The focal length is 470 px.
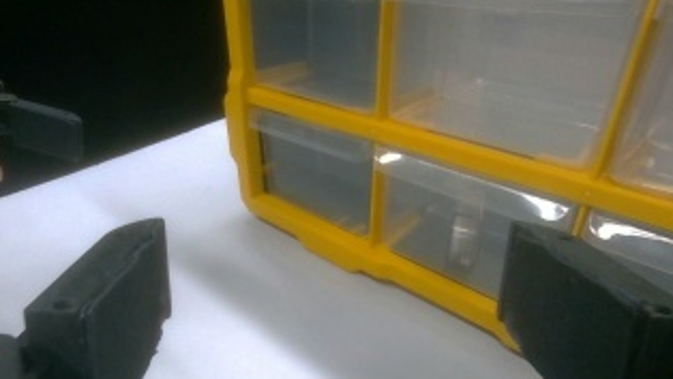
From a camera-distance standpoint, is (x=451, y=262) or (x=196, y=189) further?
(x=196, y=189)

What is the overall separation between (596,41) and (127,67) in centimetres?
46.9

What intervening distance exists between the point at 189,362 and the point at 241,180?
0.558ft

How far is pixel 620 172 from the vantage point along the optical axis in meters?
0.223

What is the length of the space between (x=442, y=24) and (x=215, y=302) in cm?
22.8

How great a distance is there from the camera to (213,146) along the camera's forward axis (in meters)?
0.549

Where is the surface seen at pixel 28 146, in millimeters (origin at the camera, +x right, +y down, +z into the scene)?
(-166, -23, 237)

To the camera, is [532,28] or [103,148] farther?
[103,148]

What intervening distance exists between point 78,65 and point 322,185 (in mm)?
318

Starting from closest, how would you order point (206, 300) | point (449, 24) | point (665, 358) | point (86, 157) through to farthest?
1. point (665, 358)
2. point (449, 24)
3. point (206, 300)
4. point (86, 157)

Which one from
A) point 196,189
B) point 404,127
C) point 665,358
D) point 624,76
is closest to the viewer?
point 665,358

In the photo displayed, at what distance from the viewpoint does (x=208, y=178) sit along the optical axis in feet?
1.572

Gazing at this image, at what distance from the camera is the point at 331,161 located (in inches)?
13.50

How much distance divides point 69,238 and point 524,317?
0.395m

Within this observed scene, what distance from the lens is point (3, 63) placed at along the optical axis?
0.428 m

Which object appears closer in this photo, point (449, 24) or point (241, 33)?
point (449, 24)

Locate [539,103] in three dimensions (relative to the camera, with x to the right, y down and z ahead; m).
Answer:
(0.098, -0.041, 0.239)

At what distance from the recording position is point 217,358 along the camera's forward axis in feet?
0.913

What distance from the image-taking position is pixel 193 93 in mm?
588

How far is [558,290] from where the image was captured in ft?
0.278

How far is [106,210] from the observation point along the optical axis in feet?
1.387

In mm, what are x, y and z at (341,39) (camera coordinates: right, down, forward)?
(2, -94, 301)

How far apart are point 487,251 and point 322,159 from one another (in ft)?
0.434
